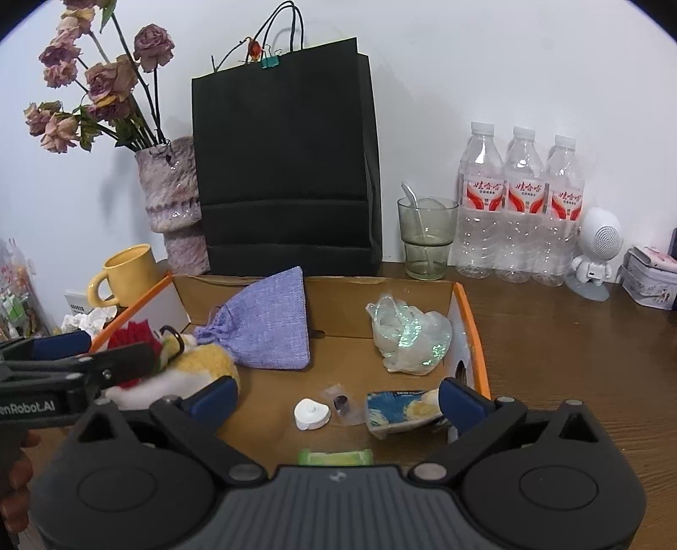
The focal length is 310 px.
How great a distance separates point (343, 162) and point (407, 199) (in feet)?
0.49

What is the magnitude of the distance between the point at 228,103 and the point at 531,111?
0.43 metres

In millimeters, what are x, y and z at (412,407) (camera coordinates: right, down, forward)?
(55, 76, 225)

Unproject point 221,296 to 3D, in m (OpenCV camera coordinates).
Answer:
(-0.137, -0.011, 0.348)

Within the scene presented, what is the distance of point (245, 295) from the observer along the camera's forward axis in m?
0.32

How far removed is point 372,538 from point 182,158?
522mm

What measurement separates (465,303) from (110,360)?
0.26 meters

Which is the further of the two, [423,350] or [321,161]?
[321,161]

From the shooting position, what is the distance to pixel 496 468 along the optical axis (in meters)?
0.05

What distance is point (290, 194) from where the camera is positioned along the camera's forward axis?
386 mm

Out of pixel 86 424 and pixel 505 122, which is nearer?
pixel 86 424

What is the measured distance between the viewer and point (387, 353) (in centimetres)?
27.4

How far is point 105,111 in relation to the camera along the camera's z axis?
282 mm

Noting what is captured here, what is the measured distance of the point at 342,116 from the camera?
0.31 m

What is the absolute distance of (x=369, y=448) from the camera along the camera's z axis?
22.1 cm

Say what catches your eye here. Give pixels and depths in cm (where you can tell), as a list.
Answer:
- crumpled clear bag (408, 334)
- glass (425, 237)
- purple cloth pouch (264, 323): 29.7 cm
- small white tag (311, 414): 24.1 cm

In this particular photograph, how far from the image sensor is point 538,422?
7.3 centimetres

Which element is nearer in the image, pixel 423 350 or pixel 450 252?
pixel 423 350
